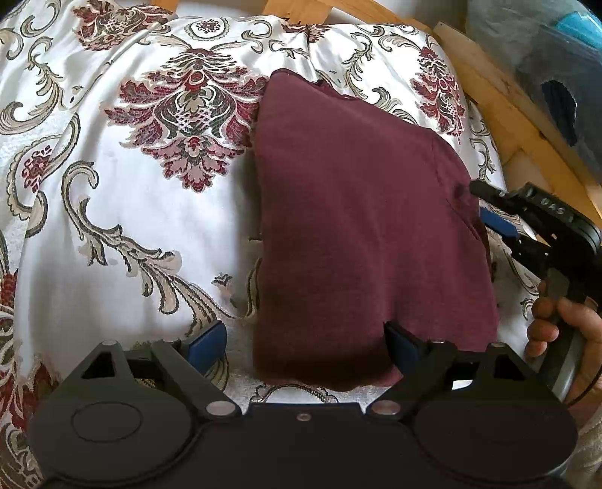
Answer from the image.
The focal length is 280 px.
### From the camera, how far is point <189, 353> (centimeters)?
10.6 centimeters

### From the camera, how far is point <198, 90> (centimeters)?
21.3 centimeters

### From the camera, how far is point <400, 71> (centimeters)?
33.1 centimeters

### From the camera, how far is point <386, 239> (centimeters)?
18.0 centimeters

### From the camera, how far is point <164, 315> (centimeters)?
14.2 centimeters

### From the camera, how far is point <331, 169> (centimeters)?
18.4 centimeters

